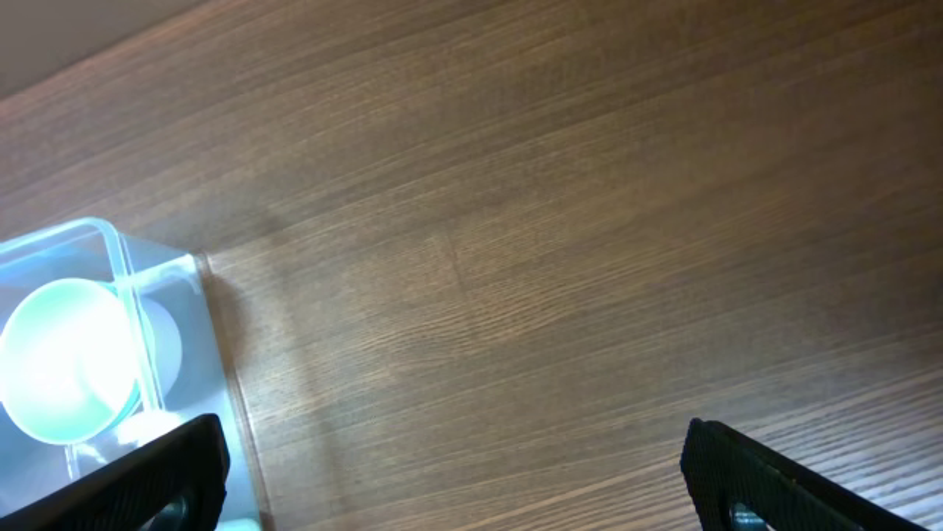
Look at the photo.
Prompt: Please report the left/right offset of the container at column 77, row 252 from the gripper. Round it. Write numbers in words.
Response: left: twenty-nine centimetres

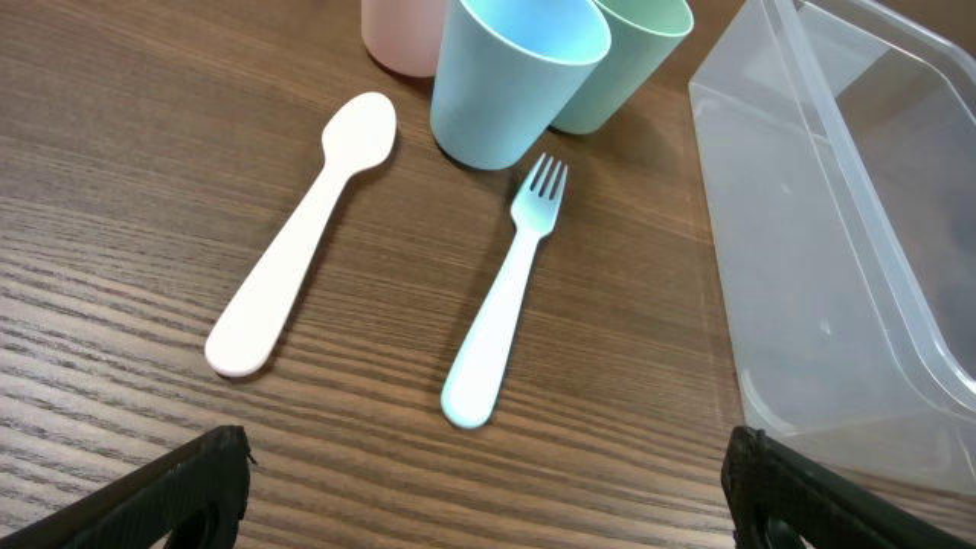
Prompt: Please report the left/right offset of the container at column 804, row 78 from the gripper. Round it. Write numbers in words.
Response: right: seventeen centimetres

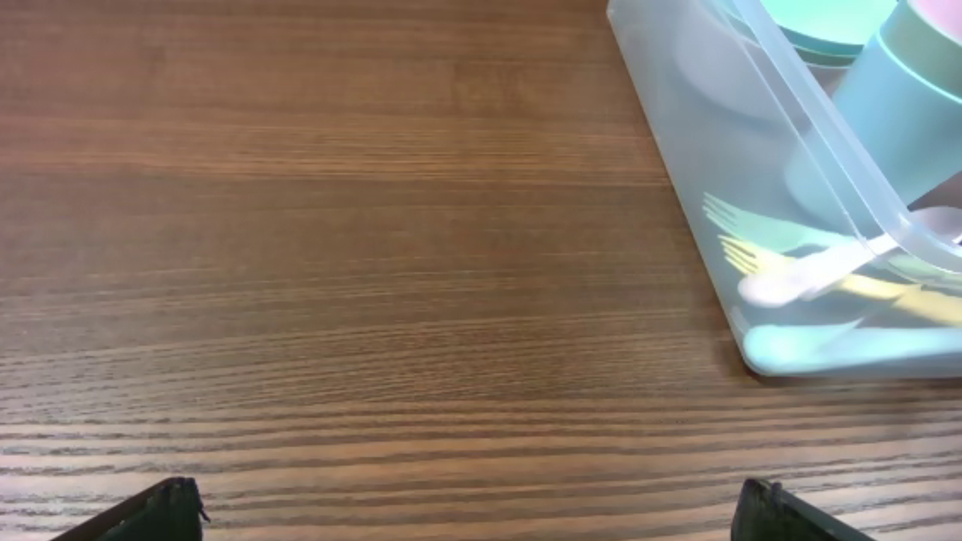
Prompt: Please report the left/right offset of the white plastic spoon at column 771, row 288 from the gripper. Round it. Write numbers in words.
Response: right: twelve centimetres

